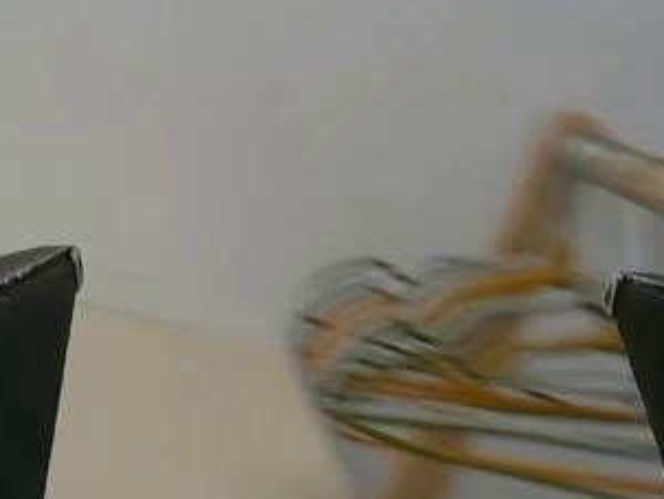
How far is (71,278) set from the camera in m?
0.10

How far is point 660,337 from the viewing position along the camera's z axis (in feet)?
0.32

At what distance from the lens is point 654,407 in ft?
0.34

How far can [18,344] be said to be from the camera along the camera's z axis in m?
0.08

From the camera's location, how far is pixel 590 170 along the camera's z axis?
621 millimetres

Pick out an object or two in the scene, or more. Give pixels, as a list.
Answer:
- bunched hangers (478, 350)

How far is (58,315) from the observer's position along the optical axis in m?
0.10
